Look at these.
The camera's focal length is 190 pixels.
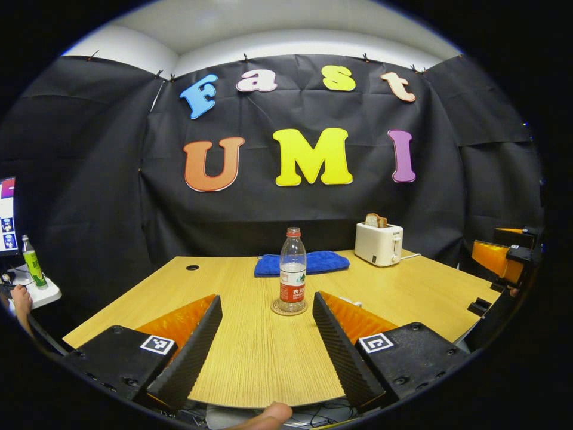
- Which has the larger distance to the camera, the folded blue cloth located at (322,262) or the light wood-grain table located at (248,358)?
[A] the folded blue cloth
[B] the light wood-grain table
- [A]
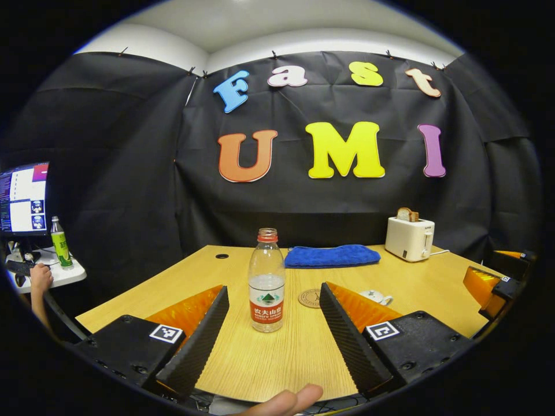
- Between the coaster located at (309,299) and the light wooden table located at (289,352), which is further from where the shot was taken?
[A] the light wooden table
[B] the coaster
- [B]
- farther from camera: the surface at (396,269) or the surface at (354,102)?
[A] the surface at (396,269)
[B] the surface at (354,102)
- [B]
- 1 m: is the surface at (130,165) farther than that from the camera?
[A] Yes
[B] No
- [B]
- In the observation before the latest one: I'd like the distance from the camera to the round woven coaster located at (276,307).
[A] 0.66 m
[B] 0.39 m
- [B]
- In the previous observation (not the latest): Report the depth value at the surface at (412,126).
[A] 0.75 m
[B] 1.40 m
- [A]
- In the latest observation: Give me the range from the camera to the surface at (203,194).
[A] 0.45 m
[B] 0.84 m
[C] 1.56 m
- [B]
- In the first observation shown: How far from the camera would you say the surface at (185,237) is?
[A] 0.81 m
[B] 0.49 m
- [A]
